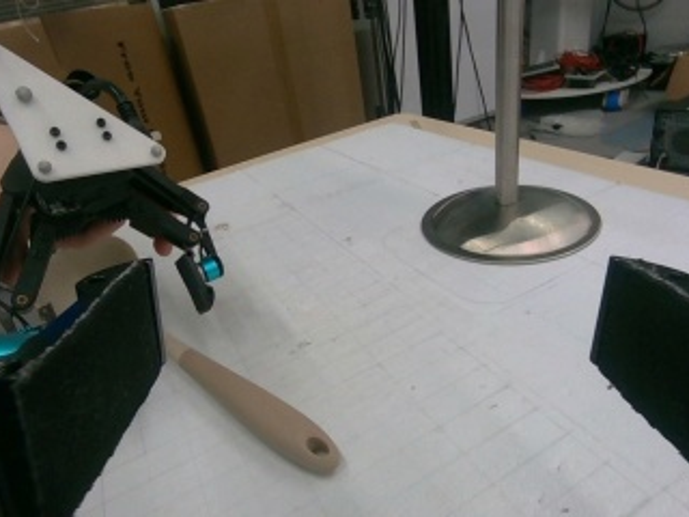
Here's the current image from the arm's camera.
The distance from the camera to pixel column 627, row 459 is two hundred eleven millimetres.
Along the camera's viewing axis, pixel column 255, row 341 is three hundred twenty-eight millimetres out.
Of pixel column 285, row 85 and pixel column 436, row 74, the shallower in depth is pixel column 436, row 74.
